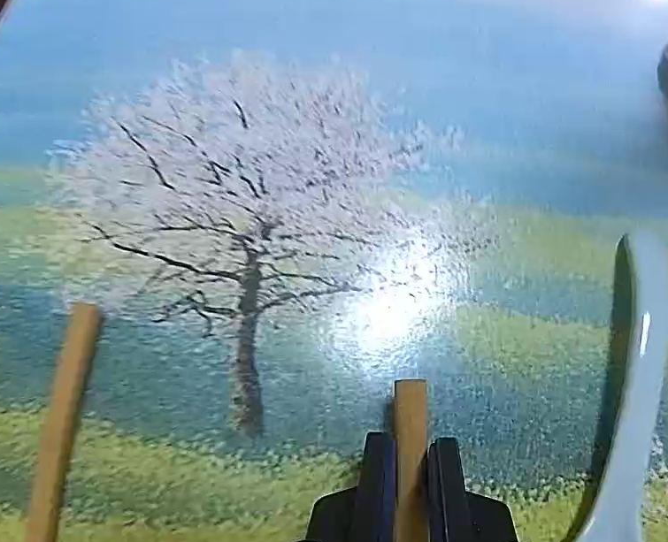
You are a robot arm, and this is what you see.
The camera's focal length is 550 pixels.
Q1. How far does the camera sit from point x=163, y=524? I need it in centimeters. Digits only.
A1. 12.6

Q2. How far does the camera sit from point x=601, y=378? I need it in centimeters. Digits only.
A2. 14.2

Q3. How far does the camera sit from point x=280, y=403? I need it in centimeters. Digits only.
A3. 13.8

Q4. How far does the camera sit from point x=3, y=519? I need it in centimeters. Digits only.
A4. 12.3

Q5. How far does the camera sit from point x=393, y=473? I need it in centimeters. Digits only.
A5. 10.6

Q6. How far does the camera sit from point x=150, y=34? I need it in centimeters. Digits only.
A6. 17.9

